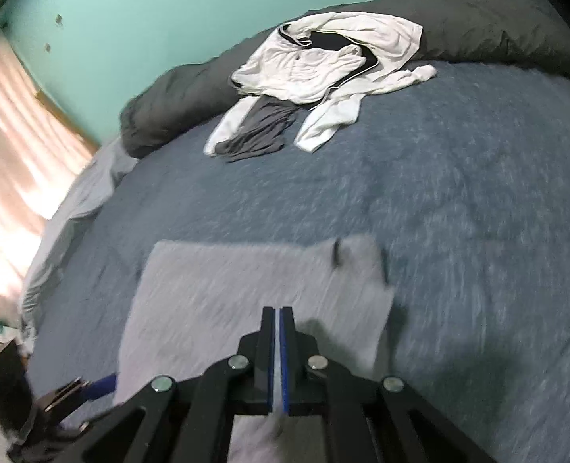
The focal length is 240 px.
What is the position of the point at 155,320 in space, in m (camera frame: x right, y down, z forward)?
(-0.114, 0.077, 0.182)

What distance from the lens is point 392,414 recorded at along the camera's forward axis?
0.160 ft

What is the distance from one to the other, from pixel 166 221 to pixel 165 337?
0.314 metres

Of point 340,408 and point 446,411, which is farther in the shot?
point 446,411

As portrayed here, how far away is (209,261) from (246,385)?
0.145m

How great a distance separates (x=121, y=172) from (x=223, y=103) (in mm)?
629

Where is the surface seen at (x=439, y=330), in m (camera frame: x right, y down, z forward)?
(0.117, 0.071, 0.144)

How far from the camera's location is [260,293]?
0.165 m

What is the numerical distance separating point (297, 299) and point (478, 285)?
14.8cm

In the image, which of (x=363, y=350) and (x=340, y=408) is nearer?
(x=340, y=408)

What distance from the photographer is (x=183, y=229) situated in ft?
1.242

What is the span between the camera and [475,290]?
5.74 inches

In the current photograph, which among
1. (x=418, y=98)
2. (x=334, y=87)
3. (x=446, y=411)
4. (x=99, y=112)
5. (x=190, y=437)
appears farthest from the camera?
(x=99, y=112)

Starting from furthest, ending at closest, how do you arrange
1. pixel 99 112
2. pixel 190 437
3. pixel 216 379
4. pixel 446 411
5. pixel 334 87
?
pixel 99 112 → pixel 334 87 → pixel 446 411 → pixel 216 379 → pixel 190 437

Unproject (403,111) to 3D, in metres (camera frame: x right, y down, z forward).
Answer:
(0.199, -0.204, 0.337)

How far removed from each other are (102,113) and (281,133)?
153.0cm

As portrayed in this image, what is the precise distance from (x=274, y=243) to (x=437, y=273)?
0.564 feet

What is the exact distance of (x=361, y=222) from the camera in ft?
0.783

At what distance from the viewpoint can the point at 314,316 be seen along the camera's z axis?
0.452 ft

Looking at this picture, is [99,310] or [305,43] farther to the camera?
[305,43]

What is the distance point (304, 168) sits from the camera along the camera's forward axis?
340 mm

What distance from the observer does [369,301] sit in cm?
13.5

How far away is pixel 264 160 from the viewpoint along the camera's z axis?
39.6cm
